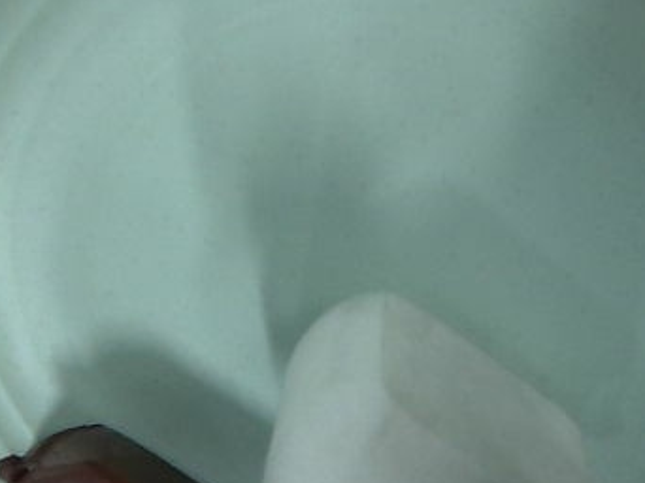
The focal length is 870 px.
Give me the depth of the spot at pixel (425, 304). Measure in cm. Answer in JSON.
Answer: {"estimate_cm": 17}
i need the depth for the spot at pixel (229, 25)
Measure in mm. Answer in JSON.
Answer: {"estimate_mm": 147}
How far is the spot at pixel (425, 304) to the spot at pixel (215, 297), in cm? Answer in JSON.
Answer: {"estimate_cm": 4}
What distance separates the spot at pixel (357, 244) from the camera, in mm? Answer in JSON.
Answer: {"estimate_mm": 163}
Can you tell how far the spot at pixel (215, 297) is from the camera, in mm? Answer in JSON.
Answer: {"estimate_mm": 171}
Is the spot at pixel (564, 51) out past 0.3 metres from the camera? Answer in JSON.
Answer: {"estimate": false}
